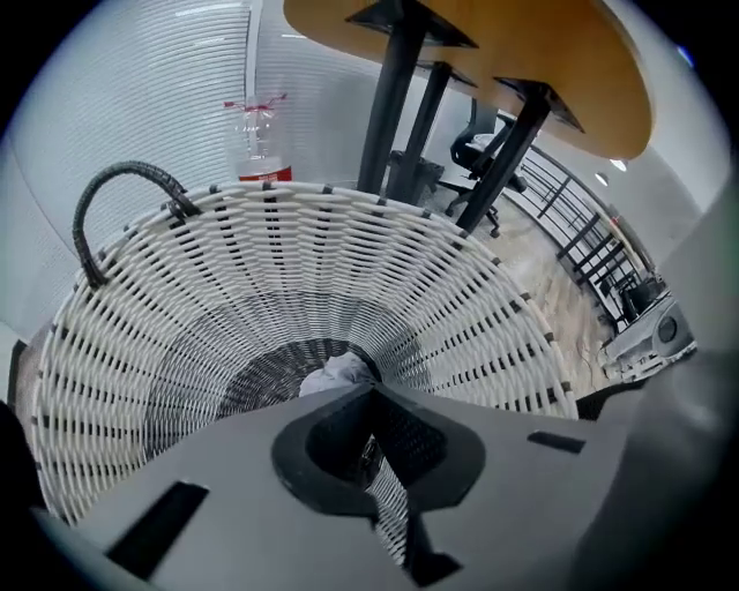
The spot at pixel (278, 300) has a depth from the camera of 20.9 centimetres.
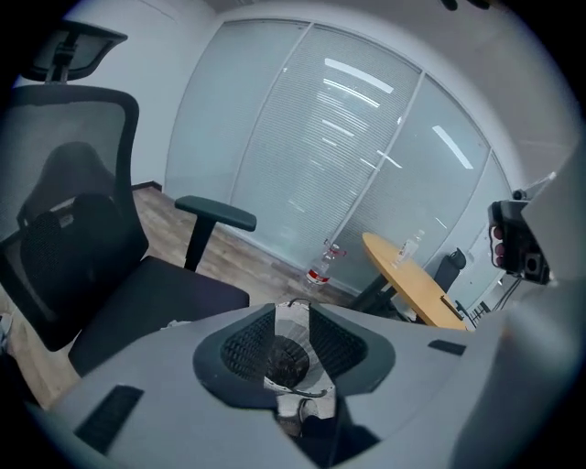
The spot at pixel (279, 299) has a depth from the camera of 108.4 centimetres.
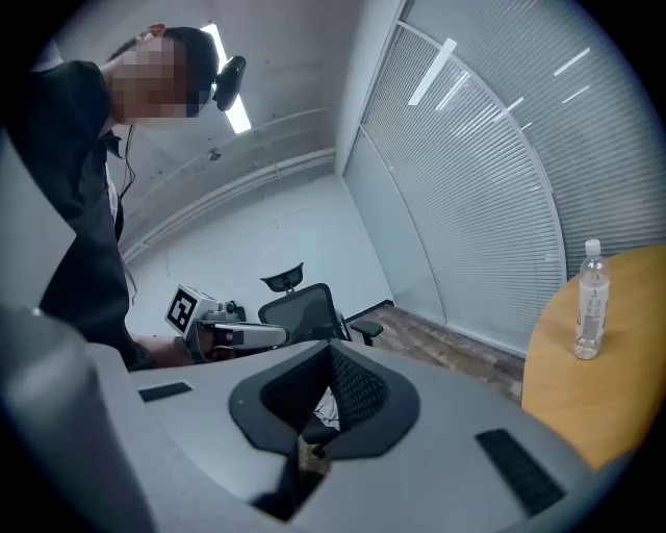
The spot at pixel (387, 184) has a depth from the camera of 154.3 centimetres.
